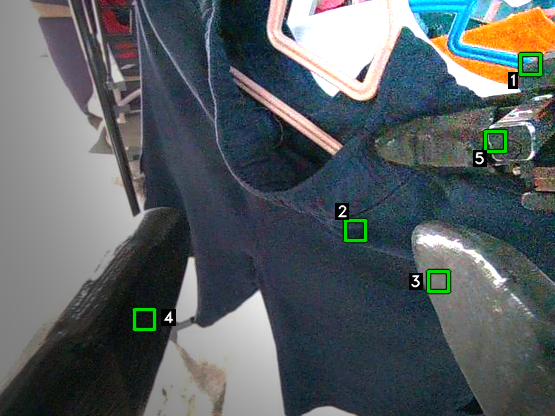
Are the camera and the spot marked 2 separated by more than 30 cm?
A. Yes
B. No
B.
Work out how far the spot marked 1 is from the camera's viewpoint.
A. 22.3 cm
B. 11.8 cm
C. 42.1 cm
B.
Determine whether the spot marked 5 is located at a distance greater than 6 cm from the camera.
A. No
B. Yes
B.
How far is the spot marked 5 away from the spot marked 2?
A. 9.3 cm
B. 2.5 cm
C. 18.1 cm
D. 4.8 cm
A.
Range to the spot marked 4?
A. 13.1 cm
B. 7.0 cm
B.
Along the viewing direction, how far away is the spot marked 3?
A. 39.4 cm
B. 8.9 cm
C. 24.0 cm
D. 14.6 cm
B.
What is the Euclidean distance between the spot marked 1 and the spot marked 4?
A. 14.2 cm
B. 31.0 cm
A.
